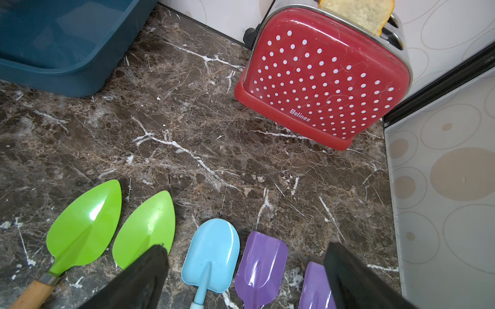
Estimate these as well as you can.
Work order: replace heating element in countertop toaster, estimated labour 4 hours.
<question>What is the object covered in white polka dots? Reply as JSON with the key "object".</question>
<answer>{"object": "toaster"}</answer>
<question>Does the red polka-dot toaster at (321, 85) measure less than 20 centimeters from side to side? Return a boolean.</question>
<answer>false</answer>
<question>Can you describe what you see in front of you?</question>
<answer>I'm looking down at a dark brown marbled surface with a row of green, light blue and purple shovels along the near side. A red toaster with white dots and a slice of bread in it stands at the back, and a teal bin is in the upper left corner. Light panels with a circle pattern run along the back and right.</answer>
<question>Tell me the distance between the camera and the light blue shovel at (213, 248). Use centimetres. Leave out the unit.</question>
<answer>25.5</answer>
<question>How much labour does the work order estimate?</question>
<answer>4 hours</answer>
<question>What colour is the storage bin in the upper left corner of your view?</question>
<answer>The bin is a dark teal blue.</answer>
